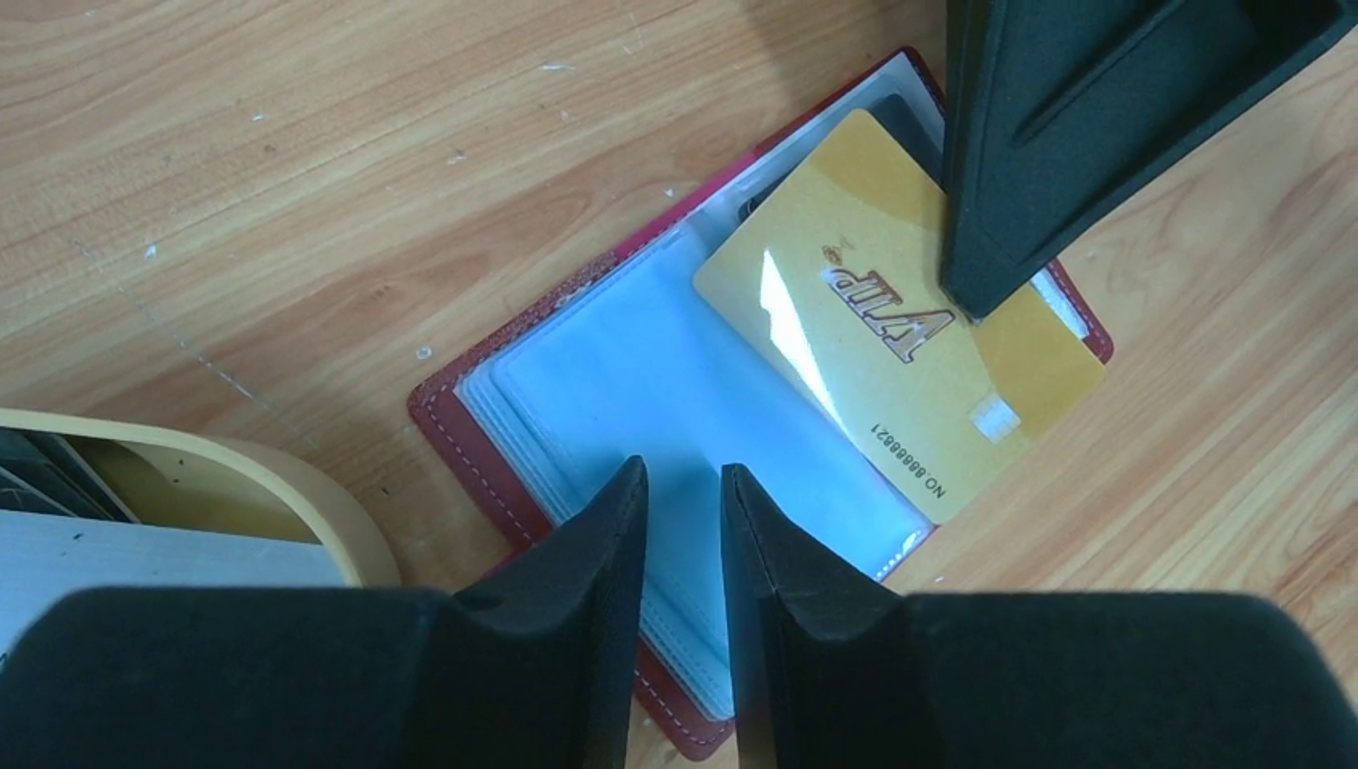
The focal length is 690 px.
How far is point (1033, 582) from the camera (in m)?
0.185
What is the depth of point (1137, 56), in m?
0.133
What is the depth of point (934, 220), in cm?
15.4
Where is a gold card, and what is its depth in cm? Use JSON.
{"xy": [940, 388], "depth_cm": 16.0}
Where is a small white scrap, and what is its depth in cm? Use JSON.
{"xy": [996, 420], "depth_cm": 15.9}
